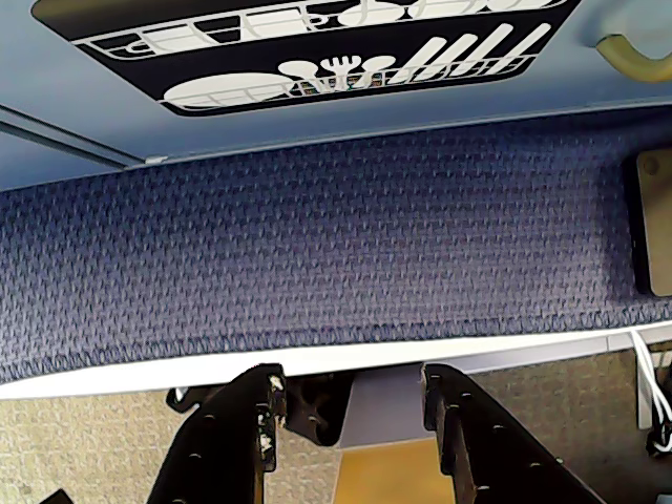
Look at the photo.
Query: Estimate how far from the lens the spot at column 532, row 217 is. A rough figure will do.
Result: I'd estimate 29 centimetres.
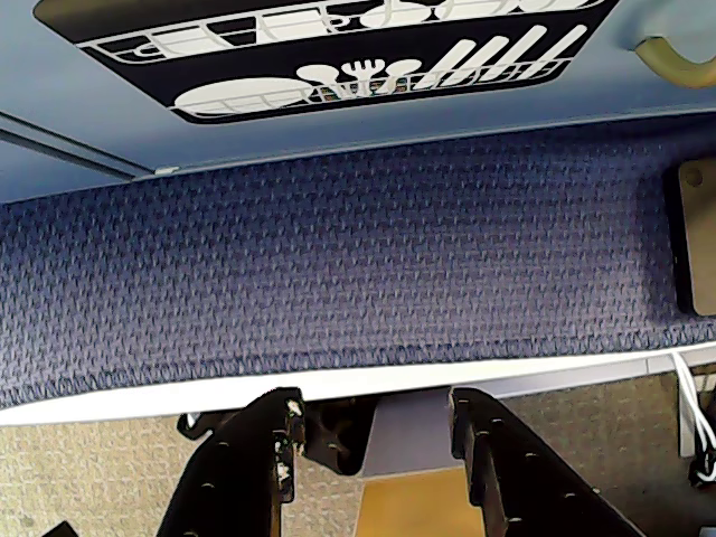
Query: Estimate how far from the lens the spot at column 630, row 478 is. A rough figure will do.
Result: I'd estimate 87 centimetres.
